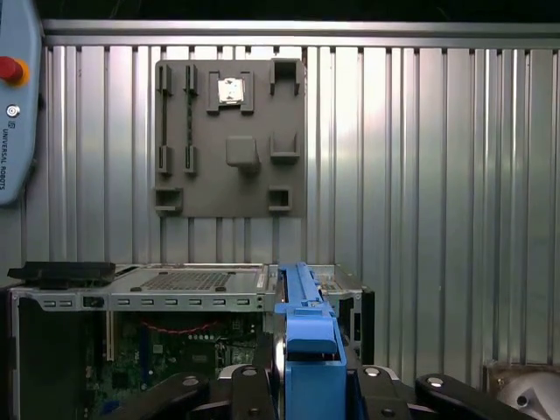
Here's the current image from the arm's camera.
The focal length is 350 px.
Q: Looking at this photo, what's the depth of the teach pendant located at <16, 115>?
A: about 17.4 inches
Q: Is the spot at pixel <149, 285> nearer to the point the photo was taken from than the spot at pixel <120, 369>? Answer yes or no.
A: yes
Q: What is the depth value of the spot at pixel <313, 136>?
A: about 18.9 inches
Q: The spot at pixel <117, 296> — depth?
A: about 12.3 inches
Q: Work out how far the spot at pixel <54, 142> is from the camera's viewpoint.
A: about 18.8 inches
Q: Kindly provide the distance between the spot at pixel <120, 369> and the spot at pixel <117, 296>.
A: about 8.8 inches
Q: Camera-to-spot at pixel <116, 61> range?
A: about 18.8 inches
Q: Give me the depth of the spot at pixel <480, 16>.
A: about 19.7 inches
